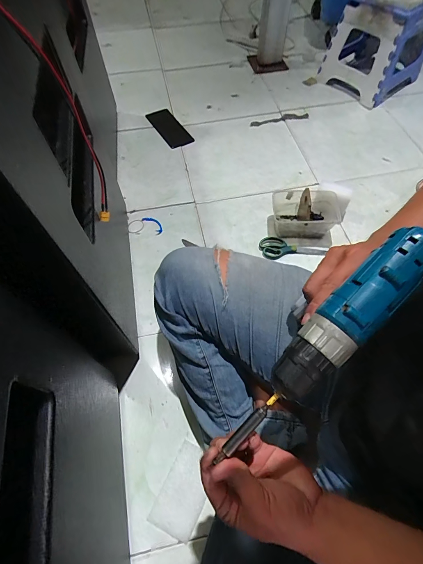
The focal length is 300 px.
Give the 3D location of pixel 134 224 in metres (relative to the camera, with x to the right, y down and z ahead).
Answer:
(-0.229, -0.168, 0.903)

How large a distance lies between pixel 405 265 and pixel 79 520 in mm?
653

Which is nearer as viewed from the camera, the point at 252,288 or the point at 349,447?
the point at 349,447

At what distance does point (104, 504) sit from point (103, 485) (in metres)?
0.03

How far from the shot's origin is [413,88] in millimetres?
1299

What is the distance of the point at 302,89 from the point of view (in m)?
1.28

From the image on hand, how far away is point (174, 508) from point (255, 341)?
0.36 m

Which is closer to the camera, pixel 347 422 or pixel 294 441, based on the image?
pixel 347 422

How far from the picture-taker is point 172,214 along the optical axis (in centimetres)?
92.2

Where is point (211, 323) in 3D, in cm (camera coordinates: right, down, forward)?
(0.1, 7.1, 49.8)

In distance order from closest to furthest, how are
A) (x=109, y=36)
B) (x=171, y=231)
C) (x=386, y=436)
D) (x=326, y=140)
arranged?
(x=386, y=436) < (x=171, y=231) < (x=326, y=140) < (x=109, y=36)

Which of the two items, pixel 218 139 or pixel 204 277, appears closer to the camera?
pixel 204 277

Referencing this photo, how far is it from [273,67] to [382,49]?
1.573 ft

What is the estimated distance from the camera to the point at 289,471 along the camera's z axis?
0.951ft

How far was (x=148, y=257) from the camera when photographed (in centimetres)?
85.6

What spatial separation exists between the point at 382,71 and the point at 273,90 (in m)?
0.40

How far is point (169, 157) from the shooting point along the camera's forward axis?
108.4cm

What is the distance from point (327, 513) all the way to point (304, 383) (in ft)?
0.44

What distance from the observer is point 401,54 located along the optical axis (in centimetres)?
114.4

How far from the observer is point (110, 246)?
0.80m

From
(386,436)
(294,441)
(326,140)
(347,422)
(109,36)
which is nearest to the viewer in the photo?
(386,436)

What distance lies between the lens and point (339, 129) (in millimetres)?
1167

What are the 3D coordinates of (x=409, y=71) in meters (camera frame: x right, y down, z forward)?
(0.810, -0.857, 1.235)
